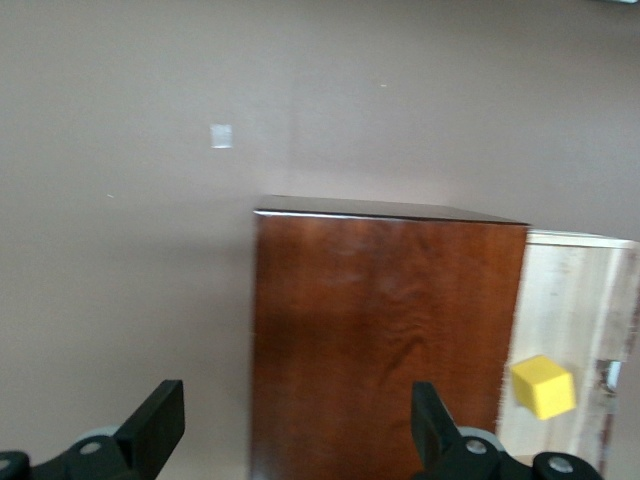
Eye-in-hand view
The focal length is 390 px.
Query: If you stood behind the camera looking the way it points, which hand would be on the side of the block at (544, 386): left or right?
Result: right
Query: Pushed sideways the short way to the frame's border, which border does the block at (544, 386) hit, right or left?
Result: right
